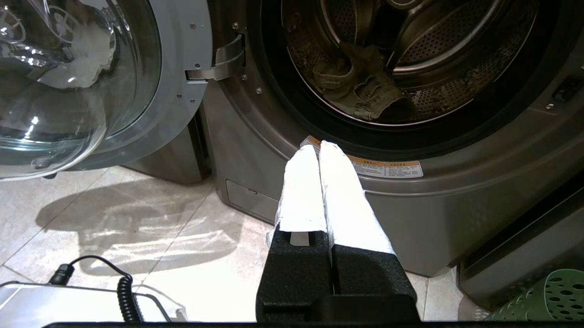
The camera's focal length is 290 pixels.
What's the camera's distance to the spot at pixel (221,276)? 769mm
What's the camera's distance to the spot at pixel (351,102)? 667mm
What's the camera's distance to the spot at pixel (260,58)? 521mm
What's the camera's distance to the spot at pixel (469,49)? 817mm
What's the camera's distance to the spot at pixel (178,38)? 428mm
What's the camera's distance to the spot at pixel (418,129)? 593mm
